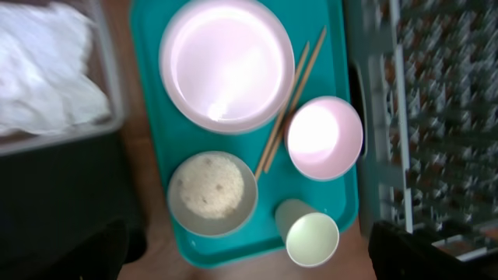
> How far does the white napkin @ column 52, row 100 lie from the point of view of this shot in metres? Tell me briefly.
The depth of the white napkin is 0.315 m.
> Where is the white napkin left-right relative to the gripper fingers, and how far in metres? Answer in a sentence.
The lateral shift required before the jaws line up with the white napkin is 0.249 m left.
